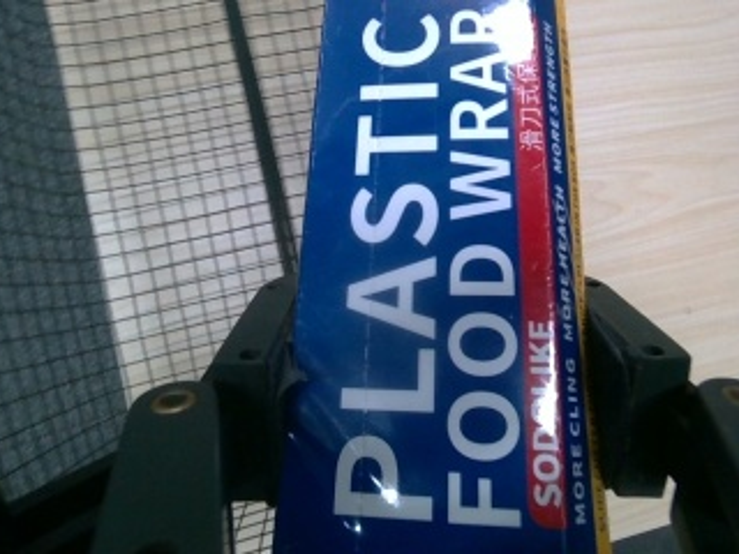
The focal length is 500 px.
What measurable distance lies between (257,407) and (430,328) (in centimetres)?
2.9

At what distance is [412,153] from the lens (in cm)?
8.8

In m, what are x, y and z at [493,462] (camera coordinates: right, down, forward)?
(0.018, 0.027, 0.072)

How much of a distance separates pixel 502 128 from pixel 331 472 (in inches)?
2.50

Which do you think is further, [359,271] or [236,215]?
[236,215]

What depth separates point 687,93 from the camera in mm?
379

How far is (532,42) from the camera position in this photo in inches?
3.58

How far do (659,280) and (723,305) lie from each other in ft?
0.189

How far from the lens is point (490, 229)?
0.082 metres

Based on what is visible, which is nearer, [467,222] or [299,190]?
[467,222]

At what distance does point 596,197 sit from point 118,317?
1.147 feet

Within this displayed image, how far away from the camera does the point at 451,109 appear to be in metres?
0.090

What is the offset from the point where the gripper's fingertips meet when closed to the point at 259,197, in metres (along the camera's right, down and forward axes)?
(-0.088, -0.063, 0.236)

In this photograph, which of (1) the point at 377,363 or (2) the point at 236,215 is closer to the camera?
(1) the point at 377,363

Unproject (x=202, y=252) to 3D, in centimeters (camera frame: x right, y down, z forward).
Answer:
(-11.4, -1.7, 34.6)

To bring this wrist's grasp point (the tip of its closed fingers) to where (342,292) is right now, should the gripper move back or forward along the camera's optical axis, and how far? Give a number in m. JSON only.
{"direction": "back", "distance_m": 0.030}

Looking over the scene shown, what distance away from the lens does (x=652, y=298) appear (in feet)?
1.216

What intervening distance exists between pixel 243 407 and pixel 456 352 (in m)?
0.033

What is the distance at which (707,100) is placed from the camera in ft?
1.249

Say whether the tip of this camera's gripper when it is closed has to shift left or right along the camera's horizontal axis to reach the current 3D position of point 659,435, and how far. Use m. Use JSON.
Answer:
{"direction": "right", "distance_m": 0.030}

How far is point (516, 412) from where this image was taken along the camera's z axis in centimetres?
7.4

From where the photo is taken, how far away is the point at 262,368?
2.87 inches

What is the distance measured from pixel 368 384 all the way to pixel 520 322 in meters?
0.026

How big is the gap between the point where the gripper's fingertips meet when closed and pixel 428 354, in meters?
0.035

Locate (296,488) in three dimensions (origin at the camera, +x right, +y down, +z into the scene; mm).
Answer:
(-11, 32, 75)
